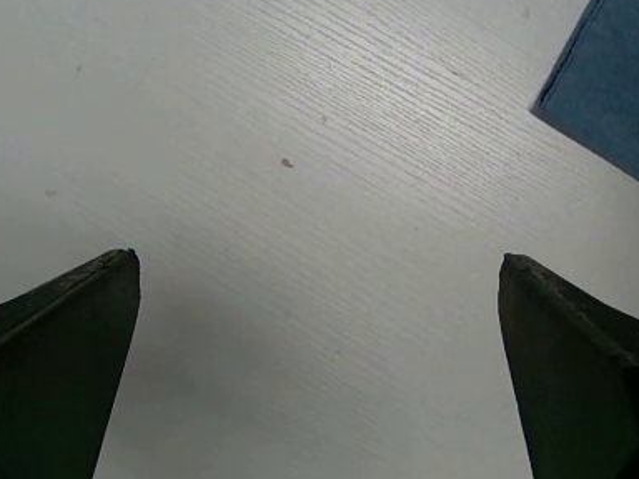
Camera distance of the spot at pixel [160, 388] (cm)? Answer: 34.9
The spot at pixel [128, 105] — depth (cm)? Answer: 33.1
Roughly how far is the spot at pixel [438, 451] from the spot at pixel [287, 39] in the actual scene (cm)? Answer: 23.6
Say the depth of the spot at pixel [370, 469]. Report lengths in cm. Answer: 36.2
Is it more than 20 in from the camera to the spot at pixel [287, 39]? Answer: nope
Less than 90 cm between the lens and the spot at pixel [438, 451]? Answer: yep
